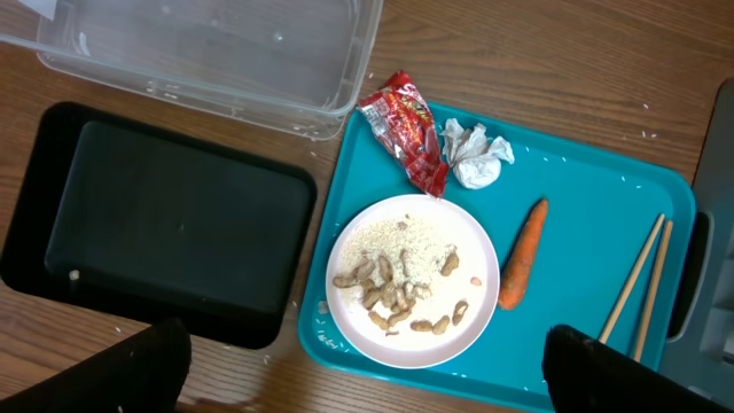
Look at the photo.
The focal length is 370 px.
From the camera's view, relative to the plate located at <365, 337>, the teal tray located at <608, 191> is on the right.
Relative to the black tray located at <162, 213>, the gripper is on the right.
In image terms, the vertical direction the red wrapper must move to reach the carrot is down.
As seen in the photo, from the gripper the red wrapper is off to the right.
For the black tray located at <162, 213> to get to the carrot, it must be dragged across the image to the right.
